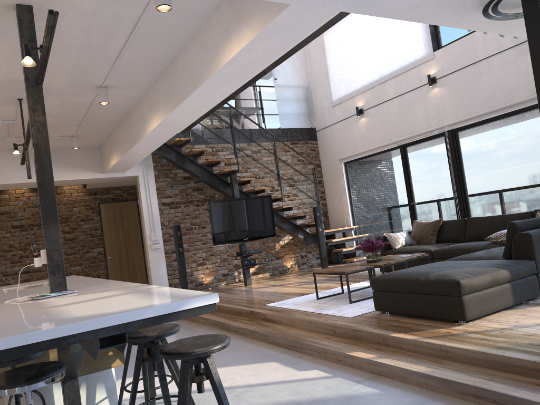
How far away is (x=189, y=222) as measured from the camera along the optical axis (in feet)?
27.9

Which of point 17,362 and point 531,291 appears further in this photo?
point 531,291

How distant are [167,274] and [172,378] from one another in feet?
16.4

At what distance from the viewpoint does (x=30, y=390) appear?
2.02 metres

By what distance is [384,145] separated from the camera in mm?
8417

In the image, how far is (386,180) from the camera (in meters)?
8.58

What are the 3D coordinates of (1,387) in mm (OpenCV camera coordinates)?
(-1135, 754, 1978)

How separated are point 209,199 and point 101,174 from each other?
196cm

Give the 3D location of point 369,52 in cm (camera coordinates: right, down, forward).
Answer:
(182, -285, 850)

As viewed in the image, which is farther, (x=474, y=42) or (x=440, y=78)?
(x=440, y=78)

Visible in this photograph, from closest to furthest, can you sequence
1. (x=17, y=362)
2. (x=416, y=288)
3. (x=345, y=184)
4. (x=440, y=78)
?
(x=17, y=362), (x=416, y=288), (x=440, y=78), (x=345, y=184)

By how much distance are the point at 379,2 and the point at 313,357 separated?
9.10 feet

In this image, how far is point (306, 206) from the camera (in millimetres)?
9806

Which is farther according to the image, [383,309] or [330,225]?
[330,225]

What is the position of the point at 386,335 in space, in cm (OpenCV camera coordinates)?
(89, 96, 358)

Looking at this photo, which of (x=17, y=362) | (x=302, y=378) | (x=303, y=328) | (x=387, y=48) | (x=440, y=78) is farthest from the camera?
(x=387, y=48)

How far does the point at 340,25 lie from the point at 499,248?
5886 millimetres

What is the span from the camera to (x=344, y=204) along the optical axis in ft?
31.4

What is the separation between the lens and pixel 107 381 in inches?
133

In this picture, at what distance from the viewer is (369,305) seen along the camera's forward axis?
190 inches

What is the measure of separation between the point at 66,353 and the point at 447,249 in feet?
15.9

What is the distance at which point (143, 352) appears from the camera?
2.77 m

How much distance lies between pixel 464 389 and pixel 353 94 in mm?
7129
